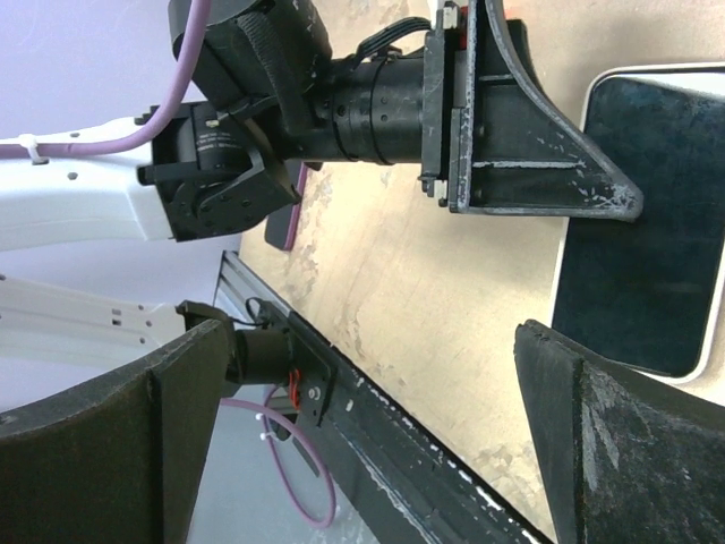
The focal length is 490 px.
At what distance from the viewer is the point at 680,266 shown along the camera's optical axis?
232 mm

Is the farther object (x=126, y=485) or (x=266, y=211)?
(x=266, y=211)

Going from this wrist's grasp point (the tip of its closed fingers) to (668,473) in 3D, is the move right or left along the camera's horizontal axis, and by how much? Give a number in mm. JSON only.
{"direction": "right", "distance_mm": 42}

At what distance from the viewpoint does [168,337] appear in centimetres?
44.6

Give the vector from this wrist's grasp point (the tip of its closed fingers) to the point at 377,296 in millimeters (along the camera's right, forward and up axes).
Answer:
(12, 309, -5)

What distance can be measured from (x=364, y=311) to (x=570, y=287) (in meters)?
0.228

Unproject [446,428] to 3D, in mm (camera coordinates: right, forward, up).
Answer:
(65, 372, -120)

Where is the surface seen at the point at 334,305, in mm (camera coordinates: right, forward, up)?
(-29, 521, -35)

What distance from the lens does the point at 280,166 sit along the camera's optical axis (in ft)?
0.958

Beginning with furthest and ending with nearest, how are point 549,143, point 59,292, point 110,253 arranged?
point 110,253, point 59,292, point 549,143

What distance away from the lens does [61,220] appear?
28.5 cm

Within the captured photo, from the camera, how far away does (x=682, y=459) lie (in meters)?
0.067

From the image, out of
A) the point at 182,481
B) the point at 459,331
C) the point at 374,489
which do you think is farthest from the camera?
the point at 374,489

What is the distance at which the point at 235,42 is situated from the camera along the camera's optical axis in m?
0.227

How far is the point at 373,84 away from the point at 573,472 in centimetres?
20.3

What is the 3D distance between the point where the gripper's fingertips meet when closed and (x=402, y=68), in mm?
152

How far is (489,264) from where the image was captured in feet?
1.141

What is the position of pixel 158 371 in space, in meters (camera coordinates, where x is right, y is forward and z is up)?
(-0.042, 0.103, -0.021)

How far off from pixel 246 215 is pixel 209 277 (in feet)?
1.761

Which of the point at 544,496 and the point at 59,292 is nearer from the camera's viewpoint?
the point at 544,496

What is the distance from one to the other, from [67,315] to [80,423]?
36.5 cm

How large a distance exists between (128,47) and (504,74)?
0.590 meters

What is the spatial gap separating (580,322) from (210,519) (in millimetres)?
714

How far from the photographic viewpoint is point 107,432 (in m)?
0.083

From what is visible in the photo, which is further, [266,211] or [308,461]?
[308,461]

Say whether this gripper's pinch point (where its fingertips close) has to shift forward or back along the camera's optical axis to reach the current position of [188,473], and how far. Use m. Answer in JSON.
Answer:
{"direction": "back", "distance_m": 0.031}

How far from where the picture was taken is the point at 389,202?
0.454 metres
